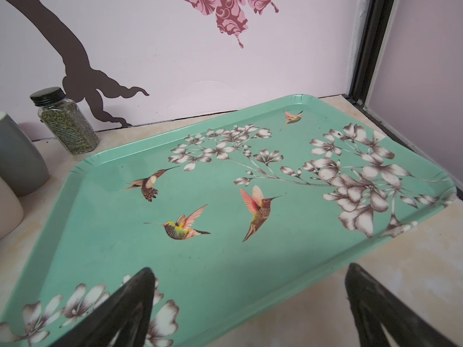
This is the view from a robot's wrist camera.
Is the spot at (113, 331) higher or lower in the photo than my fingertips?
lower
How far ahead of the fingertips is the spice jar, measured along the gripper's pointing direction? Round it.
0.27 metres
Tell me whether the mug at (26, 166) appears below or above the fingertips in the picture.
above
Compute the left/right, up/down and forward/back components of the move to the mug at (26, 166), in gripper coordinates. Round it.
0.33 metres left; 0.04 metres down; 0.20 metres forward
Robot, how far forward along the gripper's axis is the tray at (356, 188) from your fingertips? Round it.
0.13 metres
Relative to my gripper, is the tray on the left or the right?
right
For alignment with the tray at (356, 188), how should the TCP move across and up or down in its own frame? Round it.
0.13 metres right; 0.04 metres down
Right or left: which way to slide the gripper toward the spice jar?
left
